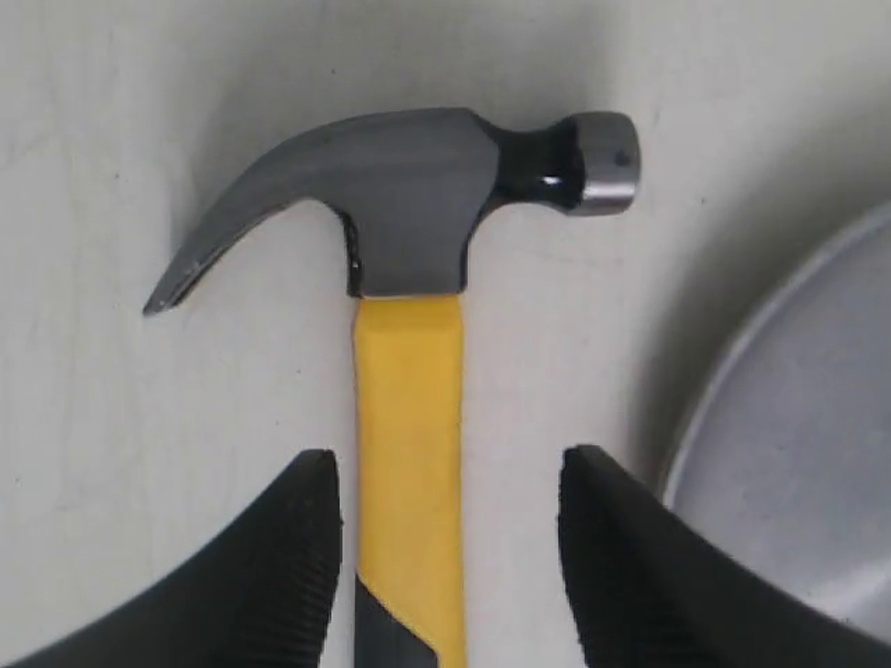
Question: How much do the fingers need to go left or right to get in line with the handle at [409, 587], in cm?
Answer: 1 centimetre to the left

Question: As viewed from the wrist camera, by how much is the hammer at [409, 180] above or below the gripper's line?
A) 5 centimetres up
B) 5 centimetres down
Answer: A)

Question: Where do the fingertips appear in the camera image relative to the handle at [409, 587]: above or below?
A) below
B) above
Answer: B)

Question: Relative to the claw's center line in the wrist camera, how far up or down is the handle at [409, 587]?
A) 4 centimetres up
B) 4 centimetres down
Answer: B)

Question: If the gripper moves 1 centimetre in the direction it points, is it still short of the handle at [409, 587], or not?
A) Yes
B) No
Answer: A)

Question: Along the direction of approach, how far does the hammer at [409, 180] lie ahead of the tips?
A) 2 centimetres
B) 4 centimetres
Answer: B)

